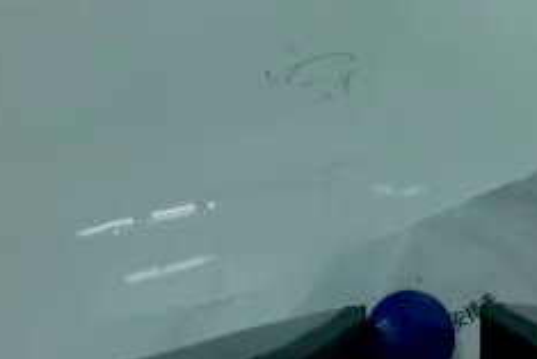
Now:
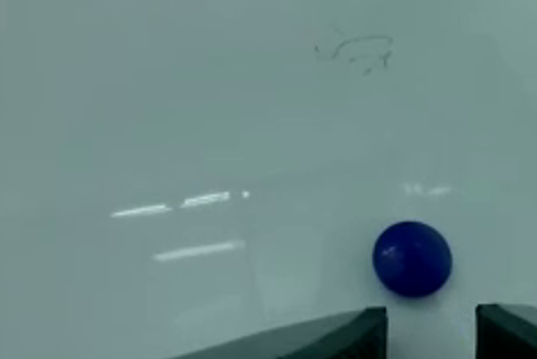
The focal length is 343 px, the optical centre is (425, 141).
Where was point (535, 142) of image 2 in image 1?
[509, 147]
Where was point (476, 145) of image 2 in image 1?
[450, 153]
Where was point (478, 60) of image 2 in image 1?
[447, 64]
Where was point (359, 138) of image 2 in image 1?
[329, 154]
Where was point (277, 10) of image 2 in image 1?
[237, 19]
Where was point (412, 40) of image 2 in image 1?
[379, 45]
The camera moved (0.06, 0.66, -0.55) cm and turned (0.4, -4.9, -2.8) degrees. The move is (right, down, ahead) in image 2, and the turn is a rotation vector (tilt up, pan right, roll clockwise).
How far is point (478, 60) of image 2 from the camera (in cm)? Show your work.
Match in image 1: (447, 64)
Lens distortion: small
With the camera's turn undone = (447, 64) rotated by (-0.4, 4.9, 2.8) degrees = (480, 68)
Shift in y = 68 - 60 = 8 px, too small to triangulate
Depth by eye ≈ 23.5 cm
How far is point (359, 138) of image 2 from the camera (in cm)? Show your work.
Match in image 1: (329, 154)
Lens distortion: small
With the camera's turn undone = (329, 154) rotated by (-0.4, 4.9, 2.8) degrees = (359, 152)
Shift in y = 152 - 138 = 14 px
Pixels from centre = 152 - 141 = 11 px
Depth = (focal length · move down - pixels from centre · move ahead) / shift = (343 · 0.66 - 11 · (-0.55)) / 14 = (226.38 - (-6.05)) / 14 = 232.43 / 14 = 16.6 cm
